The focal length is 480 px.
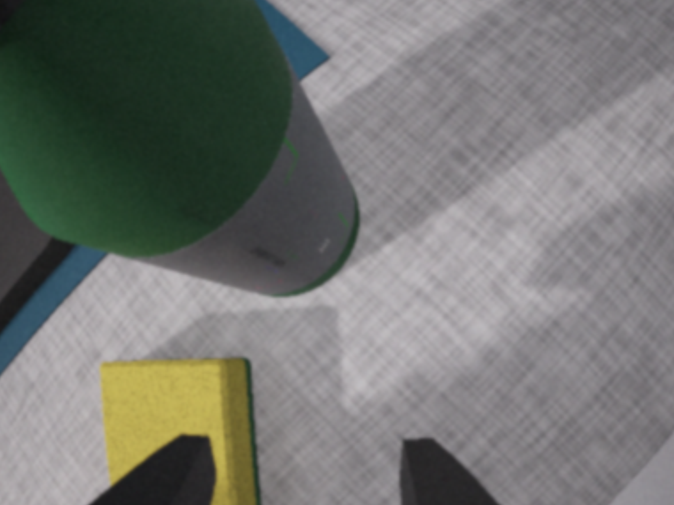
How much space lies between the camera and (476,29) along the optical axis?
0.643ft

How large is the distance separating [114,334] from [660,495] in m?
0.893

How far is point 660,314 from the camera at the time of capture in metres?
0.160

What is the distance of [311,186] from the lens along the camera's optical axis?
0.117 m

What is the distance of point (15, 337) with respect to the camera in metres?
0.212

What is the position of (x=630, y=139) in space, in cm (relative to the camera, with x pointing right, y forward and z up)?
(12.4, 17.5, 5.0)

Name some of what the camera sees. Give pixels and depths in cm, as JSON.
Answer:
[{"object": "bottle", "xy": [119, 89], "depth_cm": 6.1}, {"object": "sponge", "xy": [194, 406], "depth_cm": 16.0}]

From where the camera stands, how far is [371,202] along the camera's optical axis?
190 mm

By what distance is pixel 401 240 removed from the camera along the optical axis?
18.5 centimetres

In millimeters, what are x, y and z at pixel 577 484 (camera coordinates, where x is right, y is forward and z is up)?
(94, 155, -89)

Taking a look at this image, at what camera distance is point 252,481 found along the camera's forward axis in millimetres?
170

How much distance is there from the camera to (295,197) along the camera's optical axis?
0.362 feet
